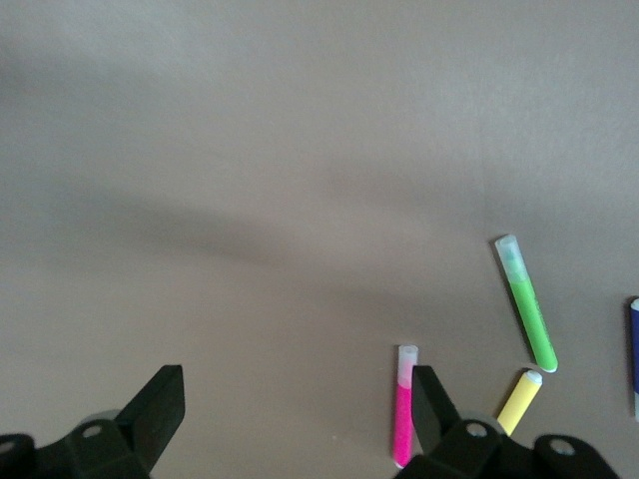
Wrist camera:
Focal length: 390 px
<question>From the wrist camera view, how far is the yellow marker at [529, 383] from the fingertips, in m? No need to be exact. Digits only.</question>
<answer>0.26</answer>
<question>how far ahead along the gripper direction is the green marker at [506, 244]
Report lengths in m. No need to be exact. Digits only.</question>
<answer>0.13</answer>
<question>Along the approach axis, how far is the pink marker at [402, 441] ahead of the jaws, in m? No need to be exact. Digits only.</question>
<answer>0.18</answer>
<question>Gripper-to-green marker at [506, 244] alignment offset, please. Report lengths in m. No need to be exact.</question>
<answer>0.15 to the right / 0.05 up</answer>
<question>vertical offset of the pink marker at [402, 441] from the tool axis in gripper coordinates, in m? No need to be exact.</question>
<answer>0.14 down</answer>
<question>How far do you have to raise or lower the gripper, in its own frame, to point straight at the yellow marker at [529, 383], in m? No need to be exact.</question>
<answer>0.07 down</answer>
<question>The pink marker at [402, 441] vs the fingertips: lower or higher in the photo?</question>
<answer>lower</answer>
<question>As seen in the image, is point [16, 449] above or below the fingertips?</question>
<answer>below</answer>
